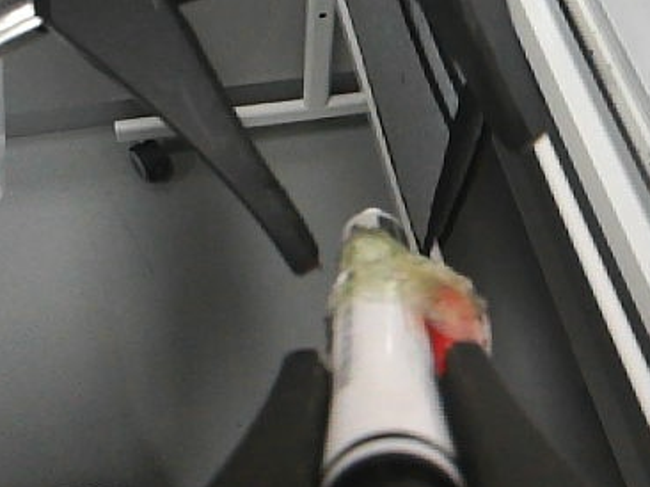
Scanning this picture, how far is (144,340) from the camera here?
1237 millimetres

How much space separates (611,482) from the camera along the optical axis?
0.476 meters

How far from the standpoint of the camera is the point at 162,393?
1.201 m

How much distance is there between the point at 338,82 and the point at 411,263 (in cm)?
119.9

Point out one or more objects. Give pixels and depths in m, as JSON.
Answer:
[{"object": "white marker pen", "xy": [377, 356], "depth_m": 0.107}]

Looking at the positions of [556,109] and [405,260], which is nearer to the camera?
[405,260]

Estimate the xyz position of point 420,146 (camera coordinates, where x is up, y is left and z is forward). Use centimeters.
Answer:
(7.9, -7.7, 70.1)

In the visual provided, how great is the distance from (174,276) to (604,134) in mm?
956

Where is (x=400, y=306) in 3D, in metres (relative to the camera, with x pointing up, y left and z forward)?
(-0.009, -0.011, 0.125)

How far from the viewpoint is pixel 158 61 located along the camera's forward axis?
0.174 m

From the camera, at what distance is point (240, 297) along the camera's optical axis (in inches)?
50.01

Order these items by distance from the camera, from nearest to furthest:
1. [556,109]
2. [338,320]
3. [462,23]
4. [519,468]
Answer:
[519,468] < [338,320] < [462,23] < [556,109]

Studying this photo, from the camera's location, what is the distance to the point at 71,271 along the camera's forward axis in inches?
50.57

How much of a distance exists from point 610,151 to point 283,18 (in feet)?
2.722

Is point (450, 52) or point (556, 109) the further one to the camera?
point (556, 109)

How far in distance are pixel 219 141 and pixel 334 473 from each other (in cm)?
10.1

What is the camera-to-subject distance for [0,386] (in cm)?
120.2

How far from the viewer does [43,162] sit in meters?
1.370
